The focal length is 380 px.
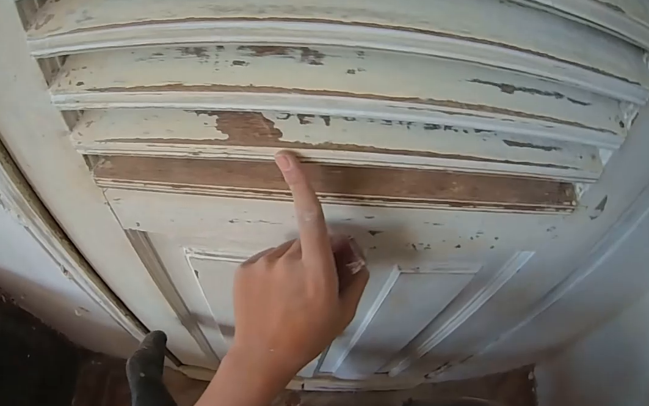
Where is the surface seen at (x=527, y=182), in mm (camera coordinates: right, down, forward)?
(178, -15, 292)

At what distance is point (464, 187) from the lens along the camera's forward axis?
11.42 inches

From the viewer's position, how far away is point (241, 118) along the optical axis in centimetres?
24.0

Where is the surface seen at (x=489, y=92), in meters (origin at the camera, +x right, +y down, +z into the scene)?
(0.109, -0.068, 0.218)

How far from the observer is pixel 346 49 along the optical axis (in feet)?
0.690

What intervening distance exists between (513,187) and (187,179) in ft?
0.879

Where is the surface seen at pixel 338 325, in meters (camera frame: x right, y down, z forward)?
(0.012, 0.093, 0.276)

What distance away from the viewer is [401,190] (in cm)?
28.8

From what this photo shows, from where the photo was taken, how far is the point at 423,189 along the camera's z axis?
0.289 meters

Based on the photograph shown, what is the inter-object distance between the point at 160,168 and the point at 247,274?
0.106m

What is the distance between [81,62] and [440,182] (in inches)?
10.92

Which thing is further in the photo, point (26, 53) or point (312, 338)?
point (312, 338)

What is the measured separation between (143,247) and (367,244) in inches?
9.37

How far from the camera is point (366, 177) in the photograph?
28.3 centimetres

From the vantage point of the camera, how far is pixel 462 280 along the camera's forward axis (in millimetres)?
434

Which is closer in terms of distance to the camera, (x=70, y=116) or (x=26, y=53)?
(x=26, y=53)

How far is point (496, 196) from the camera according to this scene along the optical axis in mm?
294

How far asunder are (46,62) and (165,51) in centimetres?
8.6

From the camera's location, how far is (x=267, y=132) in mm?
242

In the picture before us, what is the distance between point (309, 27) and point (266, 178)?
13.2cm
